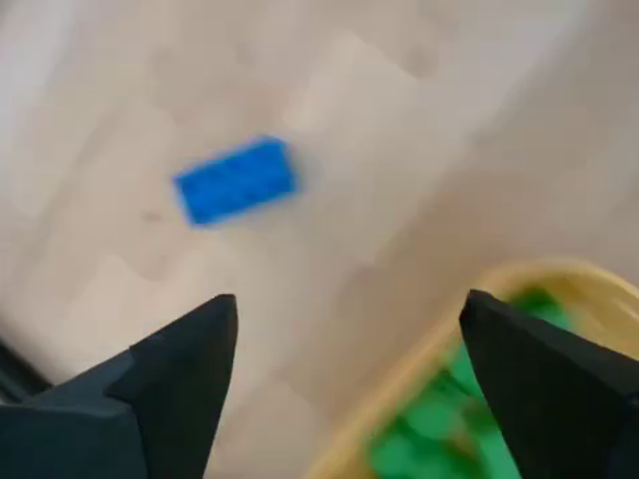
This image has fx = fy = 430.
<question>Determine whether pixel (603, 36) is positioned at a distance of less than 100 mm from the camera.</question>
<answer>no</answer>
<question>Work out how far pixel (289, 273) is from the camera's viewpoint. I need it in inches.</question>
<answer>10.1 in</answer>
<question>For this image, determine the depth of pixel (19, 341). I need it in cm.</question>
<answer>28.9 cm</answer>
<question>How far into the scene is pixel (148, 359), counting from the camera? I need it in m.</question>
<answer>0.069 m</answer>
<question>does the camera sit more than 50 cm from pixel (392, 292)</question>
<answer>no</answer>
